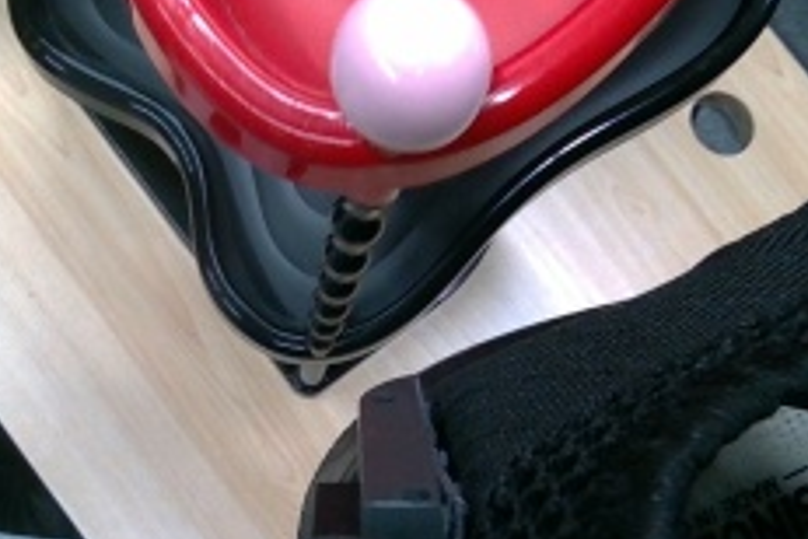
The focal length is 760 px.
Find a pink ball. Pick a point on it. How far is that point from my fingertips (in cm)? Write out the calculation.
Where the fingertips would meet: pixel (440, 429), depth: about 11.2 cm
Pink ball: pixel (410, 61), depth: about 13.7 cm
Forward = object depth - fingertip depth = 13.7 - 11.2 = 2.5 cm
Right of the fingertips: about -0.3 cm
Down from the fingertips: about -6.5 cm
Distance = sqrt(forward^2 + right^2 + down^2) = sqrt(2.5^2 + (-0.3)^2 + (-6.5)^2) = 7.0 cm
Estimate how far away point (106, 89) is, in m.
0.38
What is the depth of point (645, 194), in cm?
52.4
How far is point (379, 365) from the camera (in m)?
0.48
